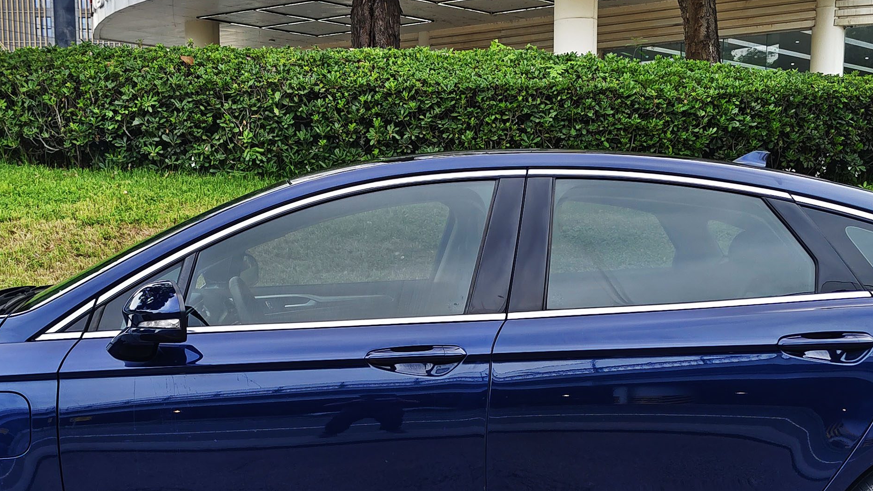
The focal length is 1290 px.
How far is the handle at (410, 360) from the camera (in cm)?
329.0
